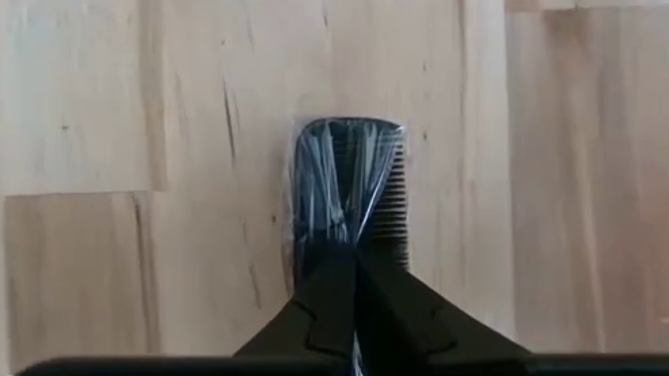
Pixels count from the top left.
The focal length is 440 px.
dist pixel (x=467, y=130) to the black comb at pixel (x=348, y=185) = 32 millimetres
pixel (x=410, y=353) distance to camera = 62 millimetres
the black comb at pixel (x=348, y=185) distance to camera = 96 millimetres
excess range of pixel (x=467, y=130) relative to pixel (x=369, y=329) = 21 millimetres
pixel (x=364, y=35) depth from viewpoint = 102 millimetres
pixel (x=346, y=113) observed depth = 103 millimetres
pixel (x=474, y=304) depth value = 108 millimetres
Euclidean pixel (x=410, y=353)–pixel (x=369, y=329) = 22 millimetres
